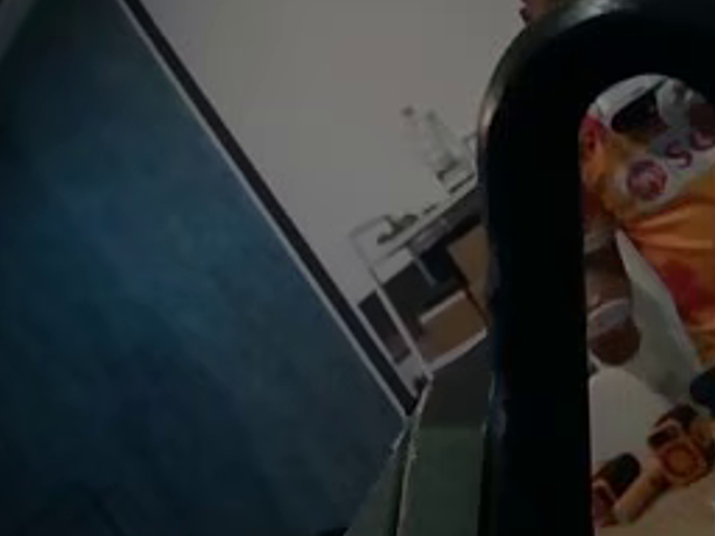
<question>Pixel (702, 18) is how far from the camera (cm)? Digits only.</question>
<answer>6.8</answer>
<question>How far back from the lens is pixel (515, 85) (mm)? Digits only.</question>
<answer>75</answer>
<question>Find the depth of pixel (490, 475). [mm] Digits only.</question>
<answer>78</answer>
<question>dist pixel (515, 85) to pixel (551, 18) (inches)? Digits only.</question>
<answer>0.2</answer>
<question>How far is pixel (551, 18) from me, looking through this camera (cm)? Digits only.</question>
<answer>7.5</answer>
